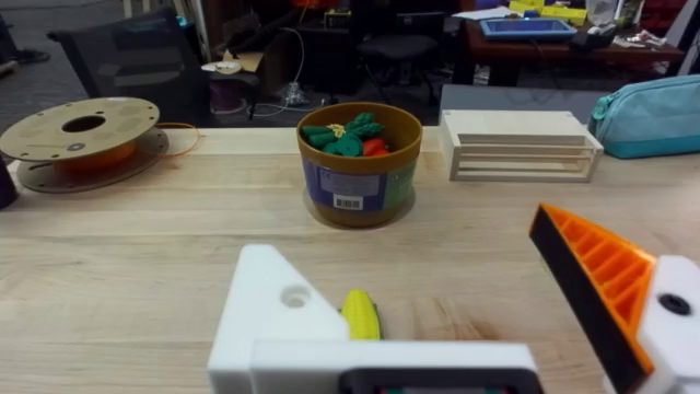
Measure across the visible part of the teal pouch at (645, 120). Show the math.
Real span ≈ 10.2 cm
Edges: (642, 83), (649, 156)
Span in the image = √((649 - 642)² + (156 - 83)²) = 73 px
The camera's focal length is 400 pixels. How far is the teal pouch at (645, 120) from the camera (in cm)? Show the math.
Depth = focal length · real span / span in the image = 400 · 10.2 / 73 = 55.9 cm
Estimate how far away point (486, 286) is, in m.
0.383
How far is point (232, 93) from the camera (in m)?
2.981
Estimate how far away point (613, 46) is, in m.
1.375
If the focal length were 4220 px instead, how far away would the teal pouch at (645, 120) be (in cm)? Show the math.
Depth = focal length · real span / span in the image = 4220 · 10.2 / 73 = 589.6 cm
